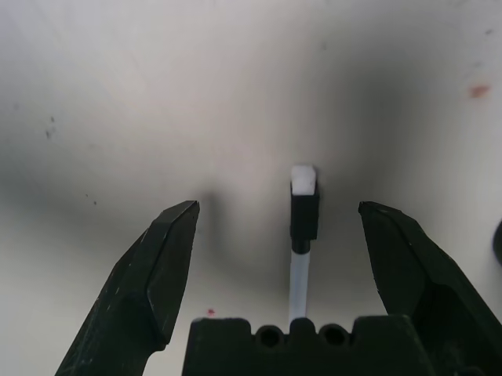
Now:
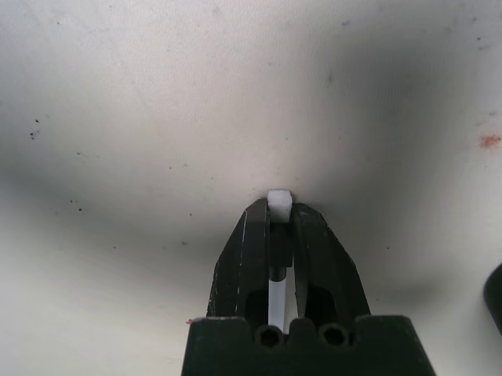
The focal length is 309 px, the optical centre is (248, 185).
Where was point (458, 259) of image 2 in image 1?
[464, 210]
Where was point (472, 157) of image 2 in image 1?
[464, 108]
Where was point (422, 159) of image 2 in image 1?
[419, 116]
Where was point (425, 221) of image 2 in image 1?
[429, 176]
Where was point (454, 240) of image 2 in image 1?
[458, 191]
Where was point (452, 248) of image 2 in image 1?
[457, 200]
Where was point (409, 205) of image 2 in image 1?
[413, 162]
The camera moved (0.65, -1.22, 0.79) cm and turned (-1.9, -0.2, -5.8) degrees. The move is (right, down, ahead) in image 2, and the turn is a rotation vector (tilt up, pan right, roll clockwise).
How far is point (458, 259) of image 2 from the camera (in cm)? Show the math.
Match in image 1: (464, 210)
Lens distortion: small
Without the rotation = (464, 210) rotated by (1.9, 0.2, 5.8) degrees = (462, 221)
Disparity in y = 221 - 259 = -38 px
Pixels from centre = 221 - 185 = 36 px
Depth = (focal length * move down - pixels from centre * move ahead) / disparity = (309 * (-1.22) - 36 * 0.79) / (-38) = (-376.98 - 28.44) / (-38) = -405.42 / (-38) = 10.7 cm
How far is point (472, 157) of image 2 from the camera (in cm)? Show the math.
Match in image 1: (464, 108)
Lens distortion: small
Without the rotation = (464, 108) rotated by (1.9, 0.2, 5.8) degrees = (475, 119)
Disparity in y = 119 - 157 = -38 px
Pixels from centre = 119 - 185 = -66 px
Depth = (focal length * move down - pixels from centre * move ahead) / disparity = (309 * (-1.22) - (-66) * 0.79) / (-38) = (-376.98 - (-52.14)) / (-38) = -324.84 / (-38) = 8.5 cm
